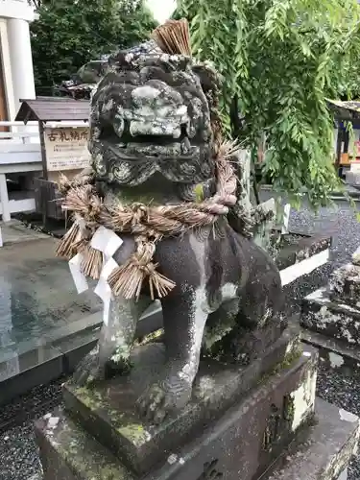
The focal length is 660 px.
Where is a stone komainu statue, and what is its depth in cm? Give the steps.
Location: (170, 226)
Endpoints: (138, 47), (184, 404)
Apparent size = √((184 − 138)² + (404 − 47)²) = 360 px
Physical size ≈ 84.2 cm
Distance = focal length × physical size ÷ apparent size = 660 × 84.2 ÷ 360 = 154.4 cm
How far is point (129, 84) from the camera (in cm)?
145.0
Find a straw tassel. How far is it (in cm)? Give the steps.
Location: (135, 280)
Endpoints: (108, 277), (175, 284)
Apparent size = √((175 − 108)² + (284 − 277)²) = 67 px
Physical size ≈ 14.9 cm
Distance = focal length × physical size ÷ apparent size = 660 × 14.9 ÷ 67 = 146.8 cm
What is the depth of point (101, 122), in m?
1.487
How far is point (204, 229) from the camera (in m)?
1.574
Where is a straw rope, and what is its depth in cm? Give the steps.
Location: (139, 228)
Endpoints: (57, 254), (233, 195)
Apparent size = √((233 − 57)² + (254 − 195)²) = 186 px
Physical size ≈ 42.8 cm
Distance = focal length × physical size ÷ apparent size = 660 × 42.8 ÷ 186 = 151.9 cm
